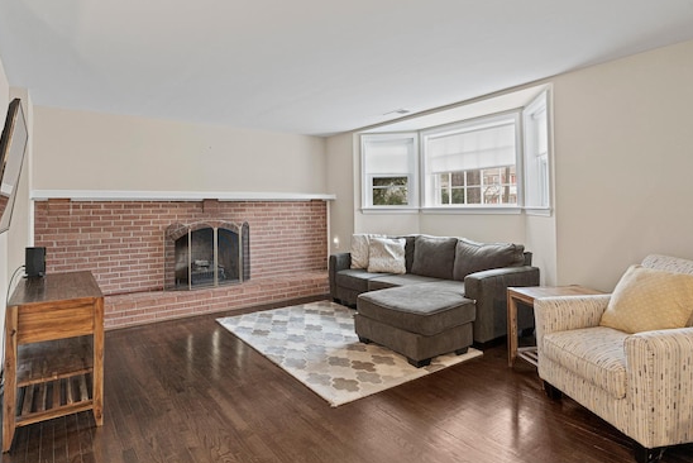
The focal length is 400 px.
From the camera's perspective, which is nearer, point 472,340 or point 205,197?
point 472,340

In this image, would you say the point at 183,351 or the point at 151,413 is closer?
the point at 151,413

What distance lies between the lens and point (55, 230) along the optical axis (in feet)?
13.4

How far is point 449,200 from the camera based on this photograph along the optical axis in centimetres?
522

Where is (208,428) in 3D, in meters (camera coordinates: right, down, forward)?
(-0.78, 1.11, 2.23)

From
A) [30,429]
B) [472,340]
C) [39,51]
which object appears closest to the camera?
[30,429]

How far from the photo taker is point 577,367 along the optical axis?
219cm

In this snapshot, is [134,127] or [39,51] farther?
[134,127]

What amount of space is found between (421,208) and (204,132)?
3037 millimetres

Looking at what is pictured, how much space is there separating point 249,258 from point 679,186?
4.47 meters

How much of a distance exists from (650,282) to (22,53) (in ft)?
14.3

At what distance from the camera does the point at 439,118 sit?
4777 millimetres

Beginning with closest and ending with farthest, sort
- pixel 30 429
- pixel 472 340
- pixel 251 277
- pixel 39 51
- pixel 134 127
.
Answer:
pixel 30 429 < pixel 39 51 < pixel 472 340 < pixel 134 127 < pixel 251 277

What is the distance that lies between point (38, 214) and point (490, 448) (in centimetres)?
456

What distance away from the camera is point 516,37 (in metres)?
2.64

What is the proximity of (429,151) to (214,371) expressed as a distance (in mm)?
3864

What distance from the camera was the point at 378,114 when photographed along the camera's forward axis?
15.4 feet

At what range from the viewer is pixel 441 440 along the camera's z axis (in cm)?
212

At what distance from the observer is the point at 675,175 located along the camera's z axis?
9.30 feet

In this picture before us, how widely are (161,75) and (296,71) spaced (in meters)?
1.12

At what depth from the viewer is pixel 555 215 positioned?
11.7 ft

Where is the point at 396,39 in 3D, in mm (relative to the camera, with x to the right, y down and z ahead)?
(332, -1282, 2631)

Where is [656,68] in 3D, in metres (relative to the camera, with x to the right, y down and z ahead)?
(2.22, -1.17, 2.89)
